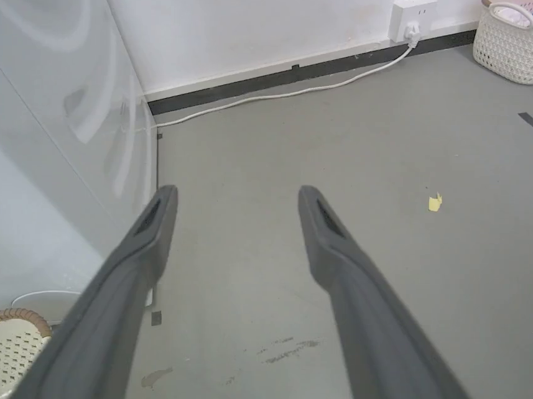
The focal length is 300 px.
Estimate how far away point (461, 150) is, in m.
0.599
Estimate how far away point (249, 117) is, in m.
0.772
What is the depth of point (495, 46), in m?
0.702
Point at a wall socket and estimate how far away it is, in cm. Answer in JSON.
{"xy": [414, 10], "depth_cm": 71.6}
